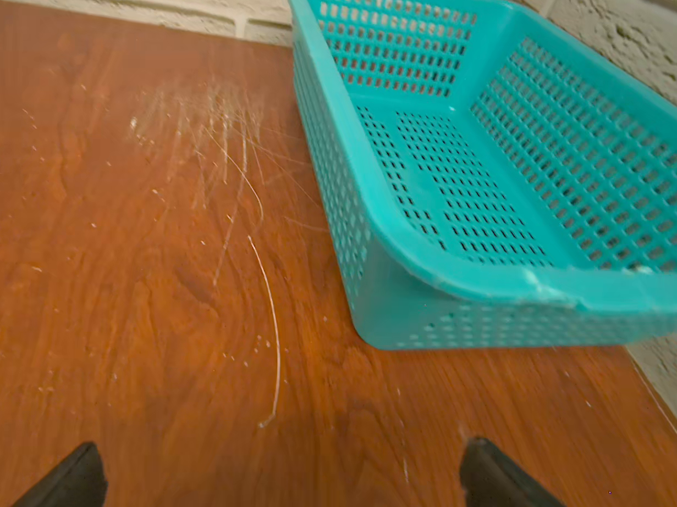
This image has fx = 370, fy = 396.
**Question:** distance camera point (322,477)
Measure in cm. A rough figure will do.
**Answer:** 16 cm

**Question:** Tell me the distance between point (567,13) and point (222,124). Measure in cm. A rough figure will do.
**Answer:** 34 cm

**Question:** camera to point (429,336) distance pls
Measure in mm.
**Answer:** 198 mm

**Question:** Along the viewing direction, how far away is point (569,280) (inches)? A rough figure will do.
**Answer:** 5 in

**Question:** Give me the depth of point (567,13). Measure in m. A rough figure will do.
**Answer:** 0.38 m

